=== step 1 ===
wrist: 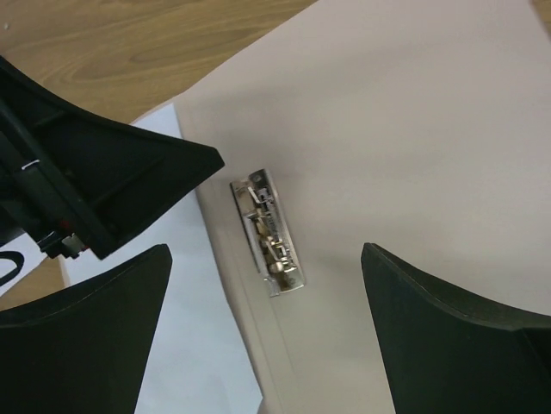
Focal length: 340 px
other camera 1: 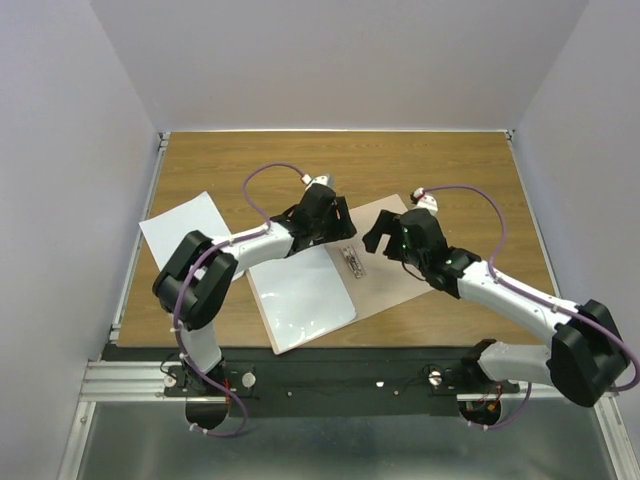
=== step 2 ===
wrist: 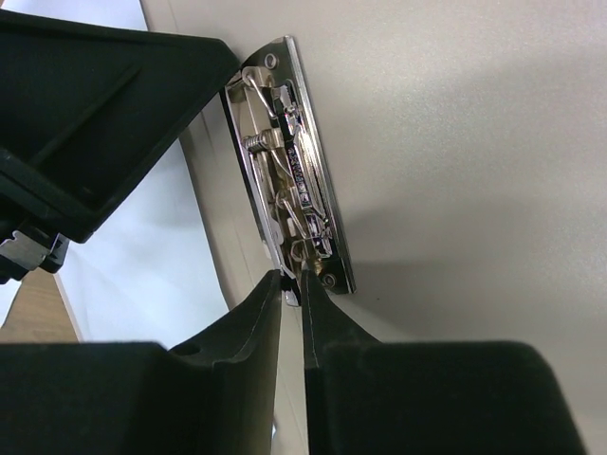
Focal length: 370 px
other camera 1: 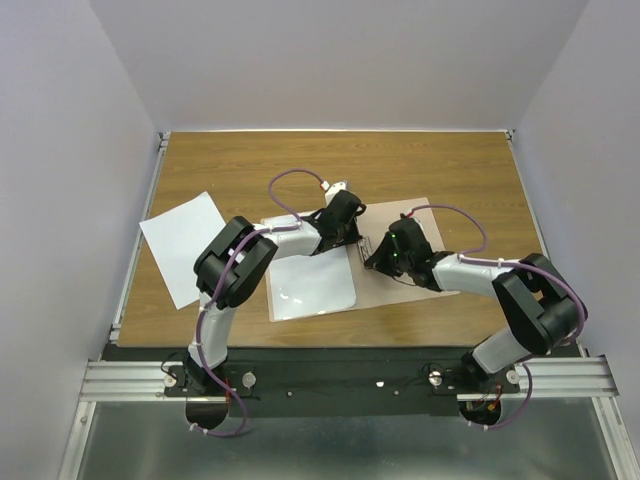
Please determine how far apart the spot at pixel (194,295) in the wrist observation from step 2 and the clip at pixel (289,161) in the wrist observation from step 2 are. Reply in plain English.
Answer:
About 11.0 centimetres apart.
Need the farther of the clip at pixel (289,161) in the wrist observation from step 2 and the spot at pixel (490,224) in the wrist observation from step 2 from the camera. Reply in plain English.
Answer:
That would be the clip at pixel (289,161) in the wrist observation from step 2.
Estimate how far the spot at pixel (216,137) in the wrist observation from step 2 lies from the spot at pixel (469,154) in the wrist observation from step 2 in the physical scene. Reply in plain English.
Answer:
I'd say 11.3 centimetres.
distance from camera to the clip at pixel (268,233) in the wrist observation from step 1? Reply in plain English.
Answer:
Estimated at 27.3 centimetres.
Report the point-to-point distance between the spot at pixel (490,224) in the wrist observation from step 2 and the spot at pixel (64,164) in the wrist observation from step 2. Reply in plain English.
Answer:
Roughly 13.8 centimetres.
